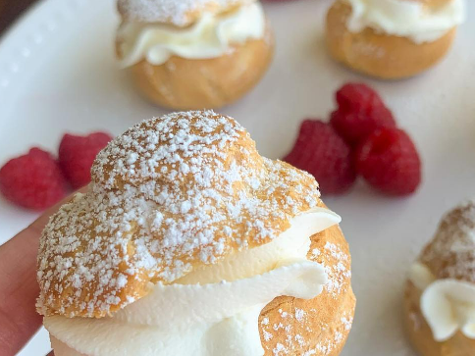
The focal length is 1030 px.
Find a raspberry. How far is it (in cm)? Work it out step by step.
Pixel: (323, 157)
Edges: (300, 125), (347, 189)
Span in pixels = sqrt((347 - 300)^2 + (189 - 125)^2) = 79 px
True span: about 2.2 cm
Depth = focal length * true span / span in pixels = 1030 * 2.2 / 79 = 28.7 cm
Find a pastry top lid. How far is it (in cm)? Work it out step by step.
Pixel: (165, 211)
Edges: (37, 276), (283, 162)
Span in pixels = sqrt((283 - 37)^2 + (276 - 162)^2) = 271 px
True span: about 4.8 cm
Depth = focal length * true span / span in pixels = 1030 * 4.8 / 271 = 18.2 cm
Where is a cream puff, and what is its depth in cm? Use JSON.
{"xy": [193, 279], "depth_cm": 18.0}
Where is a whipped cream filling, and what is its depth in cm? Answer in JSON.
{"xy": [194, 318], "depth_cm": 18.2}
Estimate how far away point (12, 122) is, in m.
0.305
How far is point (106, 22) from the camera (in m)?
0.331
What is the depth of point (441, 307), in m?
0.241
